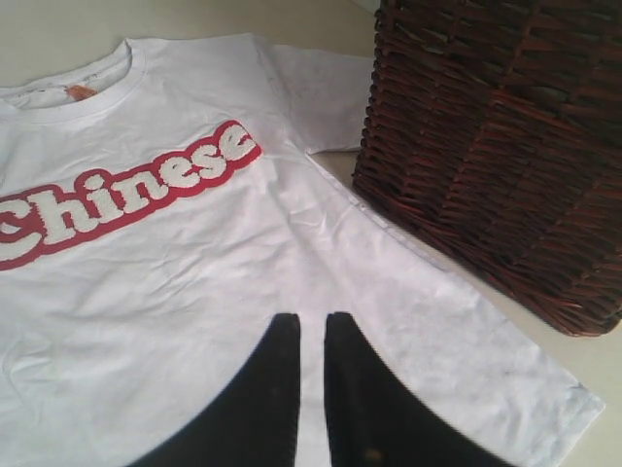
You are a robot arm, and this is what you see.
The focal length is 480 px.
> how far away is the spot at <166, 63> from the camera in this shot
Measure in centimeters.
62.1 centimeters
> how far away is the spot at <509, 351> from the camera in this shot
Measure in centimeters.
43.7 centimeters
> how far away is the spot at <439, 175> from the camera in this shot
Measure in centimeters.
42.3 centimeters
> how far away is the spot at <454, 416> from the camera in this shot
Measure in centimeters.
39.8 centimeters
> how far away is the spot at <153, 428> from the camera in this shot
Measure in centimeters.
38.0 centimeters
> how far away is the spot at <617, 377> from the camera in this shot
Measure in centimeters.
43.0 centimeters
